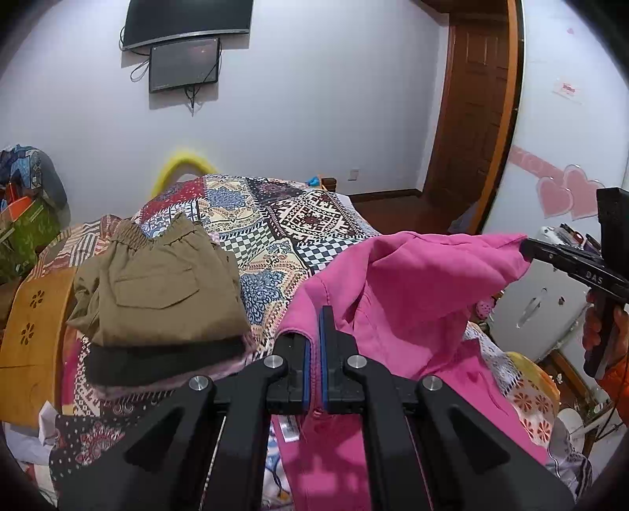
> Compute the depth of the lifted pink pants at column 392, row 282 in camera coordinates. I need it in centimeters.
15.3
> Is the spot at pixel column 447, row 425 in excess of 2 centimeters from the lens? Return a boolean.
True
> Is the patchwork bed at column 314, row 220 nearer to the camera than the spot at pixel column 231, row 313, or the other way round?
spot at pixel column 231, row 313
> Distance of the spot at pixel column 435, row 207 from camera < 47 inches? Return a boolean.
False
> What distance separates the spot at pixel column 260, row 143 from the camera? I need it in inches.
54.9
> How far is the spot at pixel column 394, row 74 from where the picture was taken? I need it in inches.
57.3
